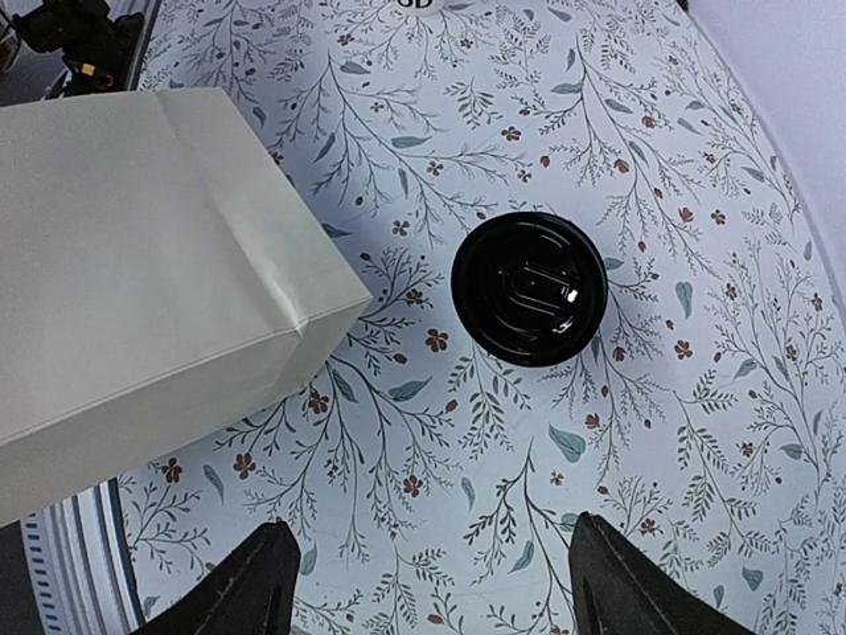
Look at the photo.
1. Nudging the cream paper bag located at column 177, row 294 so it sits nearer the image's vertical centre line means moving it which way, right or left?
Right
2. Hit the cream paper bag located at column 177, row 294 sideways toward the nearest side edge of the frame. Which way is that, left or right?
Left
